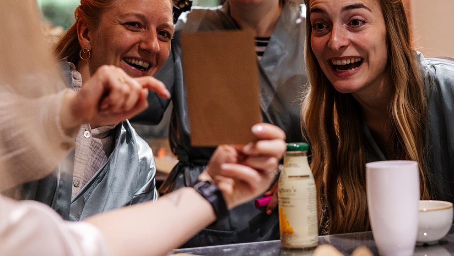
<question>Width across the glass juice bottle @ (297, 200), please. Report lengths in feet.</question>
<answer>roughly 0.2 ft</answer>
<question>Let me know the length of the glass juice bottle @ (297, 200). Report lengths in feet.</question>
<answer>roughly 0.5 ft</answer>
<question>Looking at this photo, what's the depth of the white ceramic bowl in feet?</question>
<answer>roughly 4.2 ft</answer>
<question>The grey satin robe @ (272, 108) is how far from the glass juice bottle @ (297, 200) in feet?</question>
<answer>roughly 2.6 ft</answer>
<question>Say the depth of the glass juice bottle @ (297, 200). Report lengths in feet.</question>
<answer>roughly 4.2 ft</answer>
